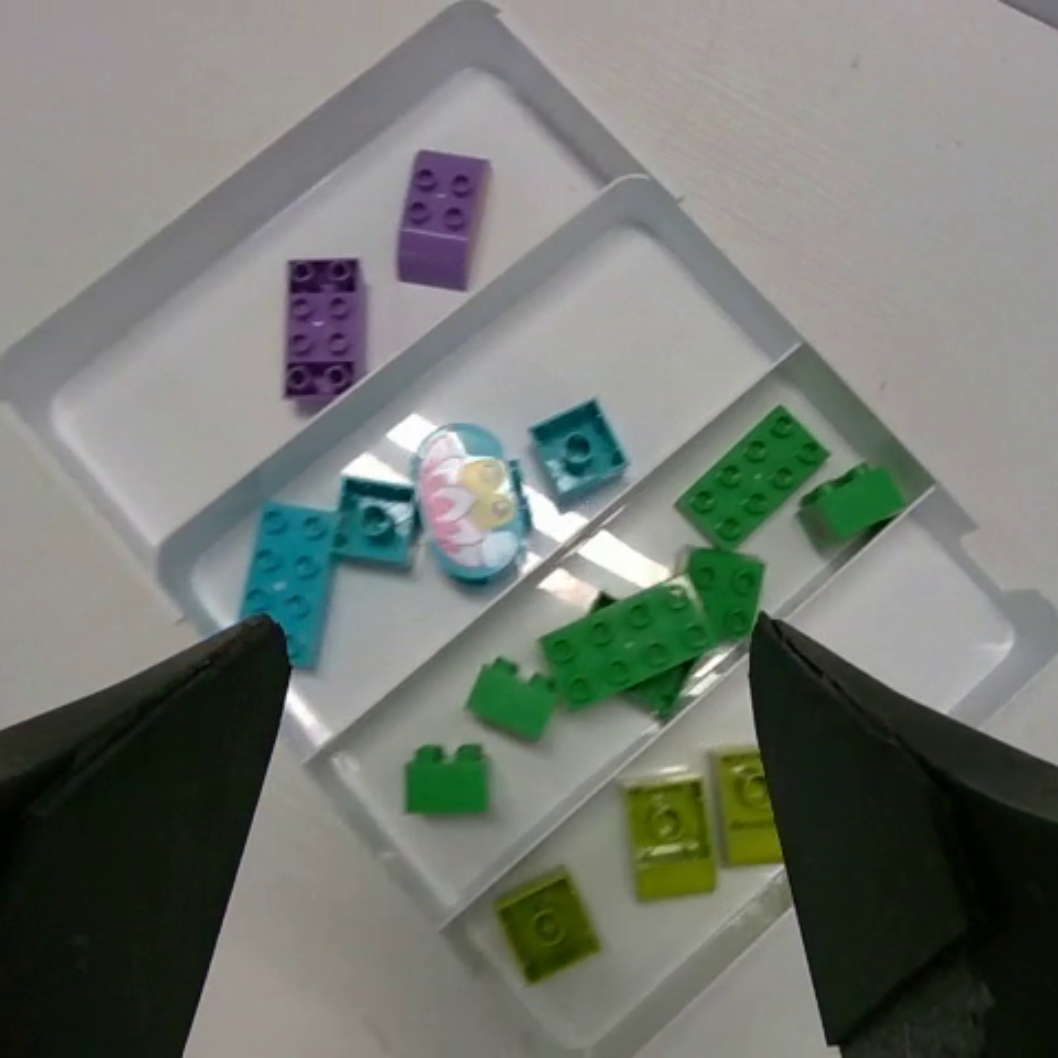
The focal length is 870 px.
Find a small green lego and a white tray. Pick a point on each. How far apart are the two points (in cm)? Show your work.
Small green lego: at (545, 920), depth ≈ 32.9 cm
White tray: at (605, 298), depth ≈ 39.1 cm
Difference across the image ≈ 25.6 cm
Depth difference = 39.1 - 32.9 = 6.2 cm
Straight-line distance = √(difference across the image² + depth difference²) = √(25.6² + 6.2²) = 26.3 cm
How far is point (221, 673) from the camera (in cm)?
12.1
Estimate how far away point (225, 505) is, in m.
0.350
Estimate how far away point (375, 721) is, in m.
0.359
